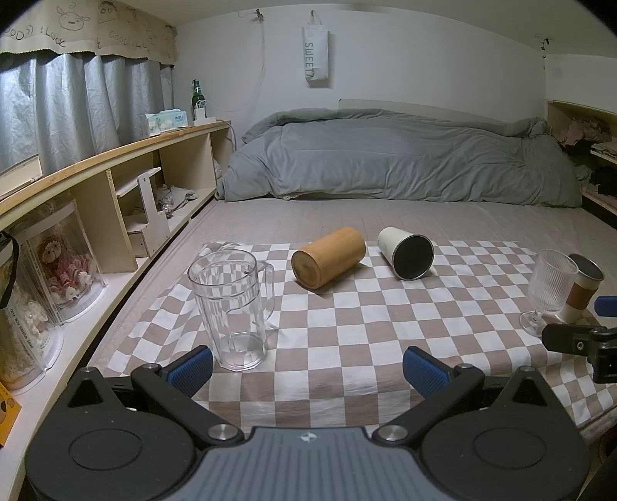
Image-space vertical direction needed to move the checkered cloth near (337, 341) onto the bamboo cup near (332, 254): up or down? up
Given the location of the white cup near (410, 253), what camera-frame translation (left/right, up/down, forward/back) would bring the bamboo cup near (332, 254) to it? right by 137 millimeters, up by 7 millimeters, forward by 16 millimeters
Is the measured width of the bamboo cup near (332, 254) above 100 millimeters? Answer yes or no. no
